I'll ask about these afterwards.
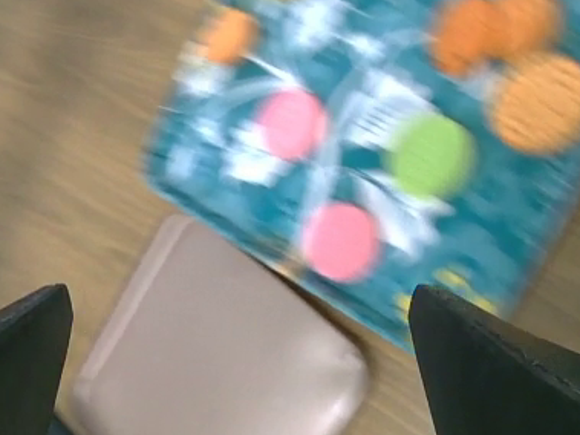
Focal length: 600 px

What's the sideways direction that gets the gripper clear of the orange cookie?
left
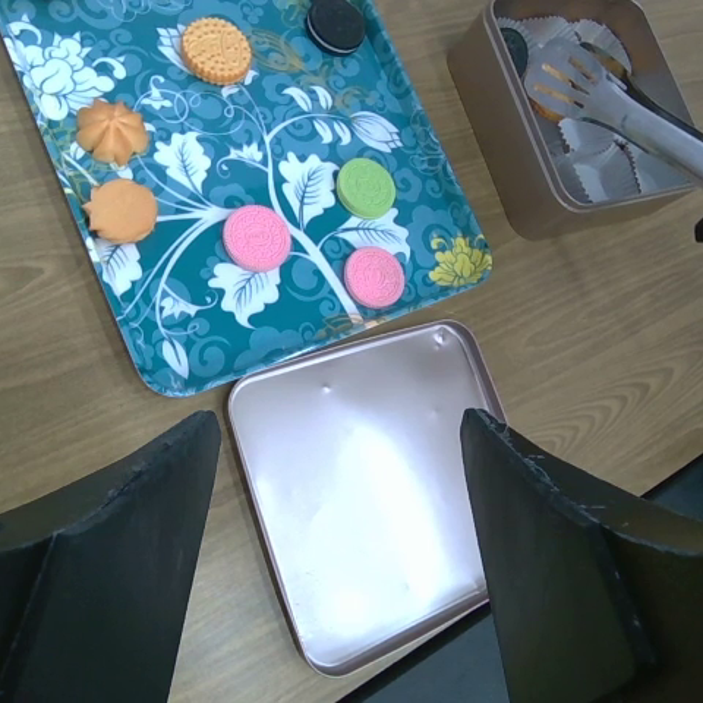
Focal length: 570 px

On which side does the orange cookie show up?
left
